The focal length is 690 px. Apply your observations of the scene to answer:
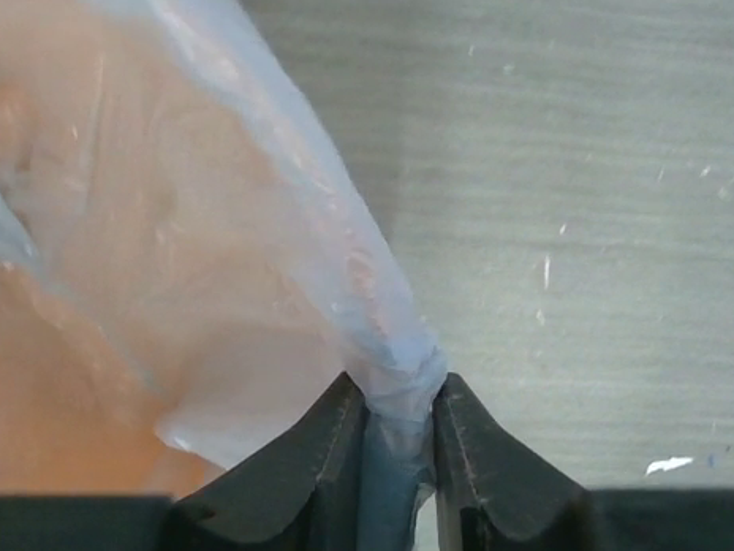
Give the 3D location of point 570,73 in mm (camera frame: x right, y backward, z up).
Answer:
(108, -359, 106)

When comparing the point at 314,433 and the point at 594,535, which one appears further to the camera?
the point at 314,433

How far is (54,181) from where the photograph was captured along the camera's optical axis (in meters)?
0.280

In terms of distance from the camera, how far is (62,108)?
264 mm

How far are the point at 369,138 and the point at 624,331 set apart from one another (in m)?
0.184

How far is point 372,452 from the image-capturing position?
12.9cm

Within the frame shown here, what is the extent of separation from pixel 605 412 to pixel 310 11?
0.914 ft

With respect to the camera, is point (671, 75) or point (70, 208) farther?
point (671, 75)

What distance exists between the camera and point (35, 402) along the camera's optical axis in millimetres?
277

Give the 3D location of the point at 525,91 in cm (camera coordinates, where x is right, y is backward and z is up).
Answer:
(8.4, -36.0, 9.7)

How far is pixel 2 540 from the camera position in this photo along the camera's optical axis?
34mm

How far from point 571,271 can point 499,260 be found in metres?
0.043

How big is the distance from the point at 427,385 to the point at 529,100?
0.270 m

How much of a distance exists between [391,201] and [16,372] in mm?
194

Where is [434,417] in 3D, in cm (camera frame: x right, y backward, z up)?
(1.3, -13.0, -2.7)

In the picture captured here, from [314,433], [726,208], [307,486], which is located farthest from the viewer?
[726,208]

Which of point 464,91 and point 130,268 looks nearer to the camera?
point 130,268

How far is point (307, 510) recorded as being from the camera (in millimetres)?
75

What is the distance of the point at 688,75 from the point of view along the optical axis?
36.2 centimetres

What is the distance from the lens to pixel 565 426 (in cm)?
40.2

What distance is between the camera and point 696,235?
38.1 centimetres

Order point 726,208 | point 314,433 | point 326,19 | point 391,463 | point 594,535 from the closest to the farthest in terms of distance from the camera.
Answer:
point 594,535, point 314,433, point 391,463, point 326,19, point 726,208

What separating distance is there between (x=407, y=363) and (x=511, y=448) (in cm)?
3.5
